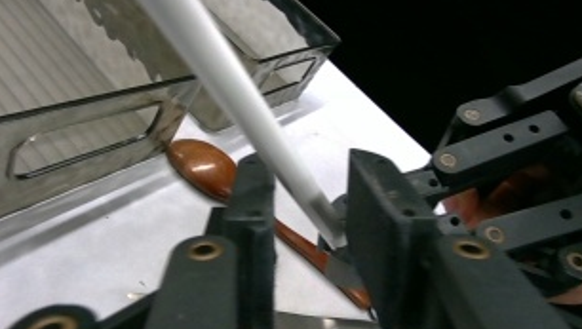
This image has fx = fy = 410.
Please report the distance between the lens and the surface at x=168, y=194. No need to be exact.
approximately 27 centimeters

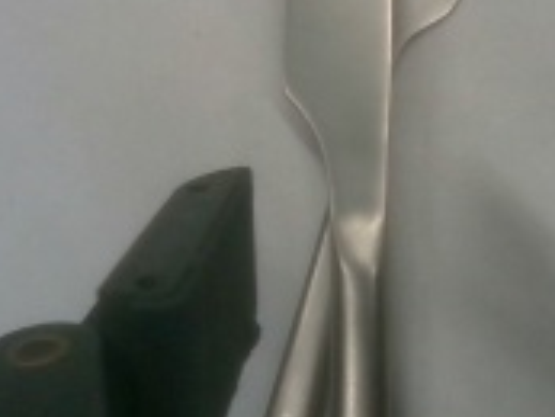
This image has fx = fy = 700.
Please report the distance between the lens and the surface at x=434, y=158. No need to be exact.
approximately 14 centimeters

